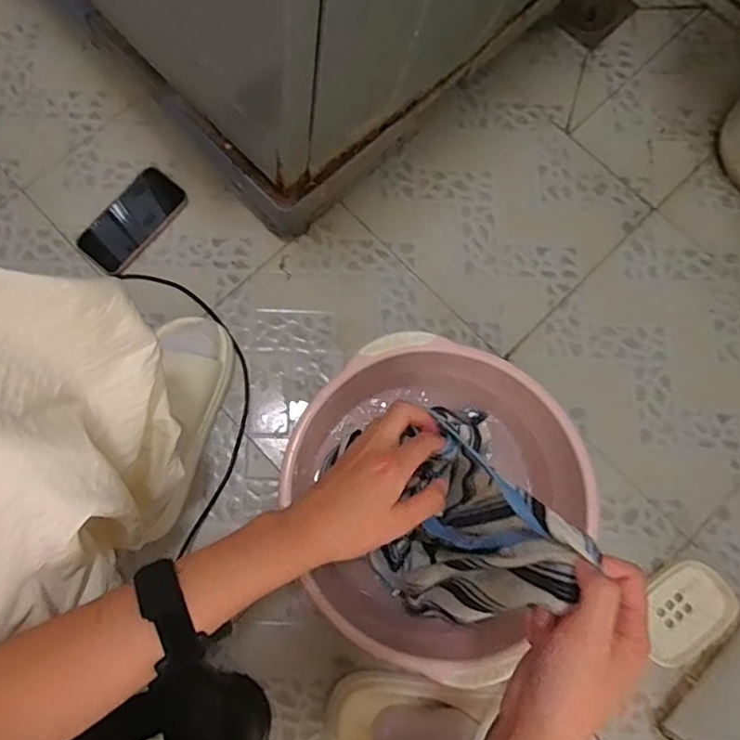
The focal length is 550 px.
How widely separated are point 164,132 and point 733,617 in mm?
899

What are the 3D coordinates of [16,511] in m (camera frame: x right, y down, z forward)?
(-0.196, 0.078, 0.284)

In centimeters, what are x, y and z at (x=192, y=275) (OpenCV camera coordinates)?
(-23.3, -12.3, 69.2)

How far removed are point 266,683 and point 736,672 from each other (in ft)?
1.63

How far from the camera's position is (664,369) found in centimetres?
74.0

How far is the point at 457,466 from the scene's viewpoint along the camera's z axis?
1.754 ft

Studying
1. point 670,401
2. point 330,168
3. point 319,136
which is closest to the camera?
point 319,136

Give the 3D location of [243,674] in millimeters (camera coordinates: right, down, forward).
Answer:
(-143, 337, 603)

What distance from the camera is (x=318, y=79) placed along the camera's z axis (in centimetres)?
47.4

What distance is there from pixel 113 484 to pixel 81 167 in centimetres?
54.2

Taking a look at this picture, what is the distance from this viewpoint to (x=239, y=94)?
59.9 centimetres

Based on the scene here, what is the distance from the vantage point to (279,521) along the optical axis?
1.228ft

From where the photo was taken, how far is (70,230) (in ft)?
2.19

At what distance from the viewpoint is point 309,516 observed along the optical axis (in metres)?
0.38

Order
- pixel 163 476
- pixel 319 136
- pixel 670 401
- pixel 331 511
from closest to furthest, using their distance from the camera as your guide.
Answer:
pixel 331 511
pixel 163 476
pixel 319 136
pixel 670 401

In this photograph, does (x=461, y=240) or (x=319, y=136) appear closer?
(x=319, y=136)

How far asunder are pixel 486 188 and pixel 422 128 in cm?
11.9

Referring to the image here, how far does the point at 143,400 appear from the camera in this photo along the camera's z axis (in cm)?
40.9

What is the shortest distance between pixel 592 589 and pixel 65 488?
12.28 inches

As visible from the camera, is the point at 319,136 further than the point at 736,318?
No

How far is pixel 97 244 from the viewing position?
0.68 metres

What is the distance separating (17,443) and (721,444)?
75.9 centimetres

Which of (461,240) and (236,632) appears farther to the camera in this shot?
(461,240)
